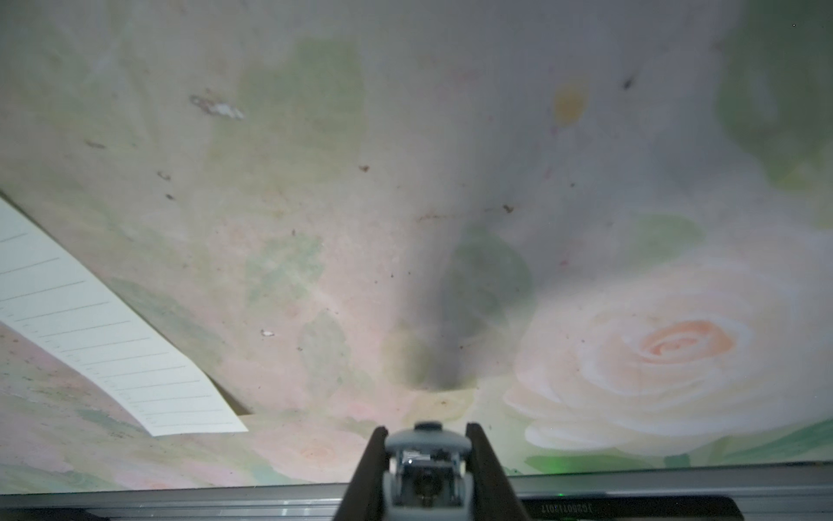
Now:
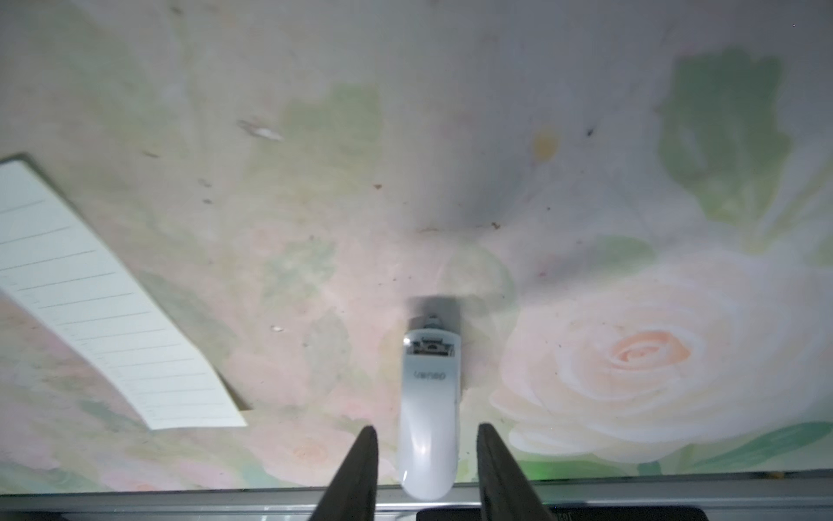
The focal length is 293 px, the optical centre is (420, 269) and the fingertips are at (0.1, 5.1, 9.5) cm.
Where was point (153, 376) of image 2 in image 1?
[146, 384]
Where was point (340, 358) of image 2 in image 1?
[339, 361]
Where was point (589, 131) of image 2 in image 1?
[627, 83]
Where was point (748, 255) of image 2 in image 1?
[816, 231]
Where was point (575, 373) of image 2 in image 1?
[599, 369]
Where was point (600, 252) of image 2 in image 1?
[634, 235]
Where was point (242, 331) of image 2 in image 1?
[231, 337]
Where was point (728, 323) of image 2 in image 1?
[782, 310]
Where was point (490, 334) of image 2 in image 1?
[502, 331]
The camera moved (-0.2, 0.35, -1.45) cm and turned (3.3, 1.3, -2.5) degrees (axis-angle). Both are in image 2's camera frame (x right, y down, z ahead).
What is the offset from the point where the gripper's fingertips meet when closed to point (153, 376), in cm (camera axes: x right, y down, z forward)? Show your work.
Match in image 1: (146, 384)
Lens distortion: small
With the camera's turn undone = (146, 384) rotated by (-3.3, -1.3, 2.5) degrees = (121, 394)
Shift in x = 121 − 153 = -32 px
Pixels from centre = 121 − 420 = -299 px
Depth = (focal length × move right − pixels from centre × move ahead) / shift = (293 × (-0.2) − (-299) × (-1.45)) / (-32) = (-58.6 − 433.55) / (-32) = -492.15 / (-32) = 15.4 cm
Right of the camera ≈ -14.1 cm
Down from the camera ≈ 5.2 cm
From the fingertips = (right, down, depth) − fingertips = (-14.1, 5.2, 15.4) − (0.1, 5.1, 9.5) = (-14.2, 0.1, 5.9) cm
Between the fingers? no
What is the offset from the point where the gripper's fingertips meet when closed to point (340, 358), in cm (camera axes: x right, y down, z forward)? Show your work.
Match in image 1: (339, 361)
Lens distortion: small
With the camera's turn undone = (339, 361) rotated by (-3.3, -1.3, 2.5) degrees = (326, 377)
Shift in y = 377 − 358 = 19 px
Pixels from centre = 377 − 269 = 108 px
Depth = (focal length × move down − pixels from centre × move ahead) / shift = (293 × 0.35 − 108 × (-1.45)) / 19 = (102.55 − (-156.6)) / 19 = 259.15 / 19 = 13.6 cm
Right of the camera ≈ -3.7 cm
Down from the camera ≈ 3.9 cm
From the fingertips = (right, down, depth) − fingertips = (-3.7, 3.9, 13.6) − (0.1, 5.1, 9.5) = (-3.8, -1.2, 4.1) cm
Between the fingers? no
